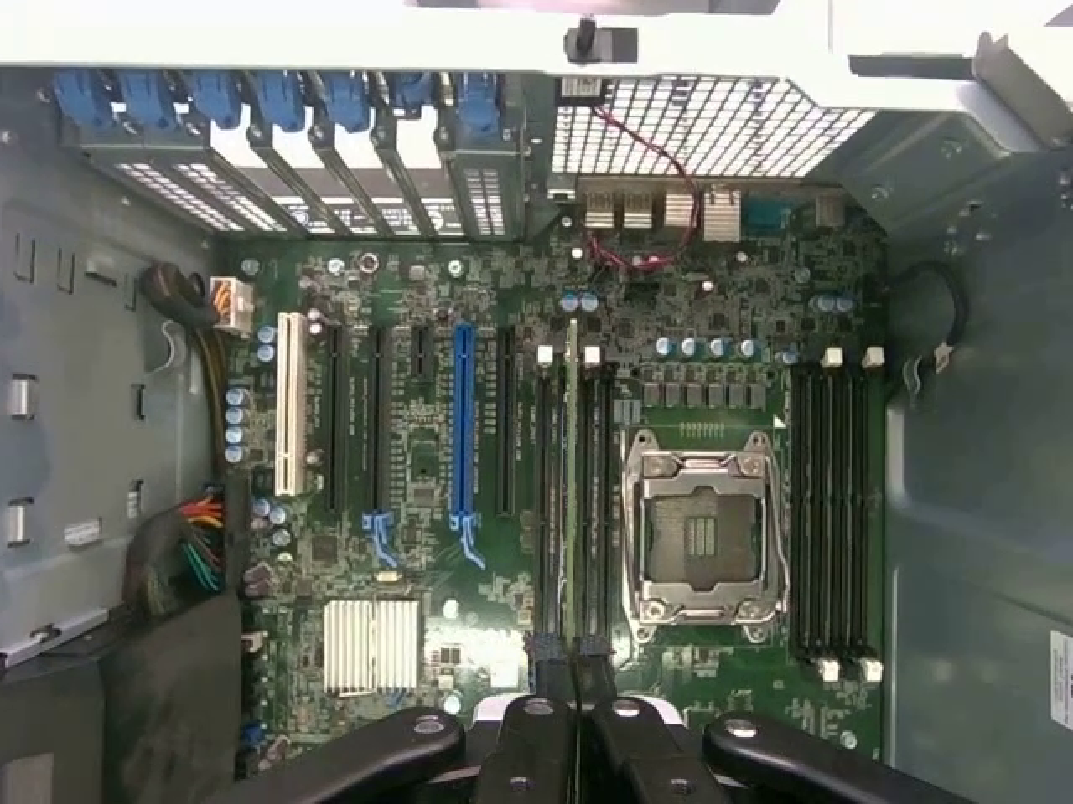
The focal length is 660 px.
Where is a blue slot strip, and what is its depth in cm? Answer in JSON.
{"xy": [79, 91], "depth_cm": 20.0}
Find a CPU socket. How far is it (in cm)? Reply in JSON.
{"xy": [701, 511], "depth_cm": 32.2}
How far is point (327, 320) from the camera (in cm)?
32.0
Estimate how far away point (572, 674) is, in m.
0.118
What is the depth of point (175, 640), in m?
0.244
